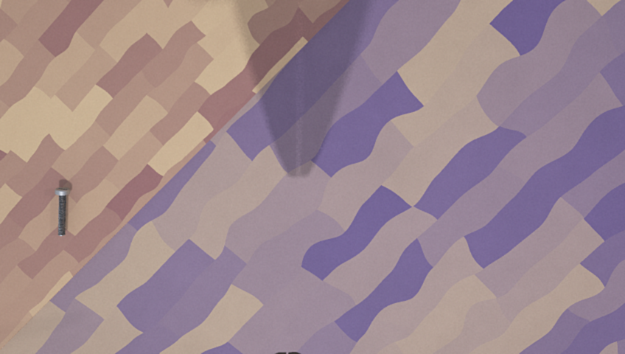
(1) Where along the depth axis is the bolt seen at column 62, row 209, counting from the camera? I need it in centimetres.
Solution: ~17.4 centimetres.
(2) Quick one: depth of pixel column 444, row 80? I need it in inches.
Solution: ~6.6 inches.
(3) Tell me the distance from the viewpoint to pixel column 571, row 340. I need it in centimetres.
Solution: ~19.9 centimetres.
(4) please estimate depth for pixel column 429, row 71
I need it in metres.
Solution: ~0.167 metres.
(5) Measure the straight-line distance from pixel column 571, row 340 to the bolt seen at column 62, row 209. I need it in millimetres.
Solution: ~252 millimetres.
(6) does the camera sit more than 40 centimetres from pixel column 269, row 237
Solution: No.
